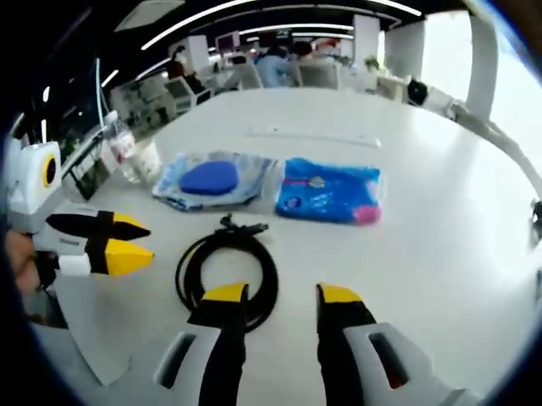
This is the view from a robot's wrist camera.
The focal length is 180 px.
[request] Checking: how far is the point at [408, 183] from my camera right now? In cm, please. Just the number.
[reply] 24.6
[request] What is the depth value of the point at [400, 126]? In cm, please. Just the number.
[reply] 41.1
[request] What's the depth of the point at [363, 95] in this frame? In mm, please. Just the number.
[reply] 677
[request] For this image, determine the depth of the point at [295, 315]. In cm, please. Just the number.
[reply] 14.1
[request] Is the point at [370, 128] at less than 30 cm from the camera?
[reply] no
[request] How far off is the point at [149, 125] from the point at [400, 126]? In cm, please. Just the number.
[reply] 492.4
